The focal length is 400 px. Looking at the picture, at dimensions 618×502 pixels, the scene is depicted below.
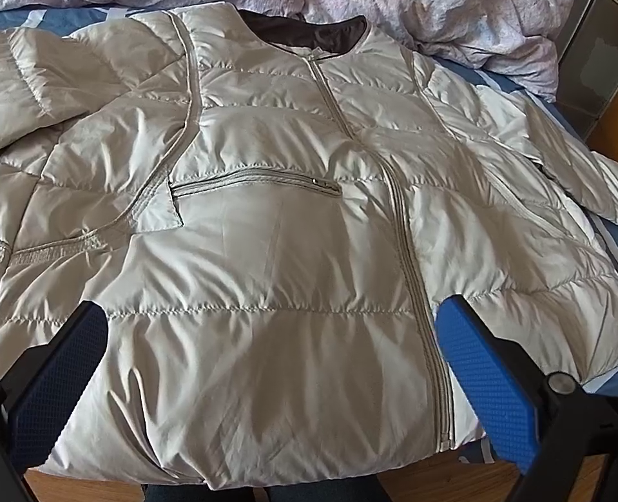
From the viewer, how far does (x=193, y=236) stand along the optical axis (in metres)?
0.223

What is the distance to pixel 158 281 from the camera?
0.653 ft

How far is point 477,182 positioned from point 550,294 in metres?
0.134

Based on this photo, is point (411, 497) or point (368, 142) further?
point (411, 497)

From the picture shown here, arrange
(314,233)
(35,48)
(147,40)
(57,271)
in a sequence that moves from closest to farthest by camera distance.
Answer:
(57,271), (314,233), (35,48), (147,40)

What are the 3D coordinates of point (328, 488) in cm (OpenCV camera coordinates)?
(2.7, 26.9, 38.9)

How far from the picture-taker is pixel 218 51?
1.286 feet

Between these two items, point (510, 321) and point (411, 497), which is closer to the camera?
point (510, 321)

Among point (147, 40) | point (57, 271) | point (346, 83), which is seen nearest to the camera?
point (57, 271)

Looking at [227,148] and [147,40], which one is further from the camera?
[147,40]

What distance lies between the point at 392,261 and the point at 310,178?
0.081 metres

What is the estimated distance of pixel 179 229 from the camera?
0.759 feet

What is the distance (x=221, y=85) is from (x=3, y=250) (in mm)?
259

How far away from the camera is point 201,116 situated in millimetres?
305

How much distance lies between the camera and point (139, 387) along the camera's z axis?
16.2 cm

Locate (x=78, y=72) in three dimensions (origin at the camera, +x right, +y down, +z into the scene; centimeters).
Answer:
(-22.0, -16.5, 30.4)

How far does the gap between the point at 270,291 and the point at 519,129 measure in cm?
41.7

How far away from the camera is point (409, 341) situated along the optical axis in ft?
0.781

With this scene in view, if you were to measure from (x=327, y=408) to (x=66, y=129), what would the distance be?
271mm

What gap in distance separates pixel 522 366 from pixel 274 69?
41.7cm

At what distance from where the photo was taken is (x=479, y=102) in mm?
506

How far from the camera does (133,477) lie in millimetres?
155

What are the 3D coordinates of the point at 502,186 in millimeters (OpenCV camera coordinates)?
(203, -60, 374)
